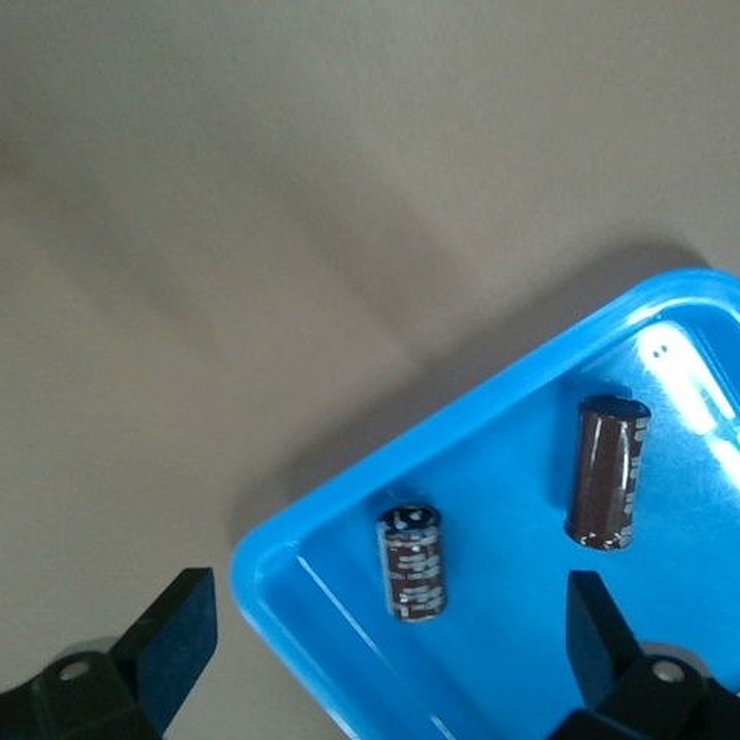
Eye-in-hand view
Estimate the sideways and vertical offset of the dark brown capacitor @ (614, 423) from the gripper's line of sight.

Right: 8.4 centimeters, up: 3.7 centimeters

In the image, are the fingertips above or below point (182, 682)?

Above

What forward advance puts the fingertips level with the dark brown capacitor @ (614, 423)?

7.9 centimeters

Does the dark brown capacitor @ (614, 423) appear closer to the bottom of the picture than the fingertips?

No

